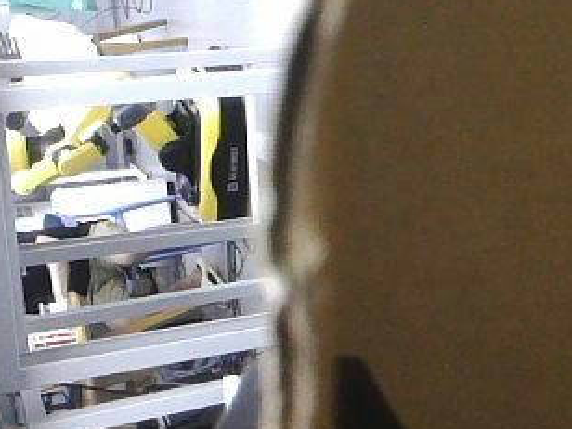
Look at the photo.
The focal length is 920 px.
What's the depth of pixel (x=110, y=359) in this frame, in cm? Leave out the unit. 210.9
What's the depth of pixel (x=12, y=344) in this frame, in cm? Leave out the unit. 206.1
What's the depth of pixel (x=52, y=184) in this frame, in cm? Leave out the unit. 360.5
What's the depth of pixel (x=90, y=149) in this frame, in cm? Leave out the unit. 346.7
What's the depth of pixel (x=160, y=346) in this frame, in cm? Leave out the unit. 211.6
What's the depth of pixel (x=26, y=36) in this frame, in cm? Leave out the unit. 352.1
